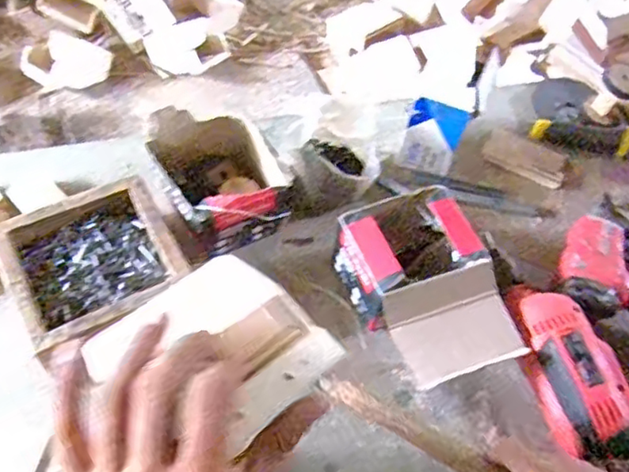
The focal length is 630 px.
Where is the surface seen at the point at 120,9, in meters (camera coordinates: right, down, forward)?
(-0.342, -0.398, 1.110)

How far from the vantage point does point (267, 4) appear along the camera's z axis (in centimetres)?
131.8

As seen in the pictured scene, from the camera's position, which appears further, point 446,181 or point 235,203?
point 446,181

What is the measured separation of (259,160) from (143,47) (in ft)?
1.915

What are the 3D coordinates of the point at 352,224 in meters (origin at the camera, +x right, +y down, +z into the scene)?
(0.035, -0.011, 0.587)

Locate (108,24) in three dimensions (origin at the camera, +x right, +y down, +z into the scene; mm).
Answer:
(-366, -375, 1119)

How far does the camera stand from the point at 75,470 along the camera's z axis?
30.4cm

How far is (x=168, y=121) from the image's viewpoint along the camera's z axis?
63.0cm

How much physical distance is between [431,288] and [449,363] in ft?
0.223

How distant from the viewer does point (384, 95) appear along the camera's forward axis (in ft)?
3.841

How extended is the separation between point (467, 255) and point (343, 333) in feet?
0.466

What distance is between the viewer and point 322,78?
122.4 cm

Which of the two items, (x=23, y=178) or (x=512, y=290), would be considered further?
(x=23, y=178)

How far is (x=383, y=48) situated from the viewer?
3.712ft

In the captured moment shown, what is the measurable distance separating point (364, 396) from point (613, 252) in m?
0.307

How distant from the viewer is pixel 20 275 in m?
0.553

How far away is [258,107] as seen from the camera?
43.51 inches

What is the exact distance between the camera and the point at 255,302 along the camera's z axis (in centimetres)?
36.2

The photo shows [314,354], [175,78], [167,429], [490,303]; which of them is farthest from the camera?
[175,78]

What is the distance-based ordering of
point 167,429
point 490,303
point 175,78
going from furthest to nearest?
point 175,78
point 490,303
point 167,429

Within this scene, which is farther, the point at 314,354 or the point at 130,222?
the point at 130,222

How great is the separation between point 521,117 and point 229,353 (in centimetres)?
58.1

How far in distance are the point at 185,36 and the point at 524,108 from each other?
0.633m
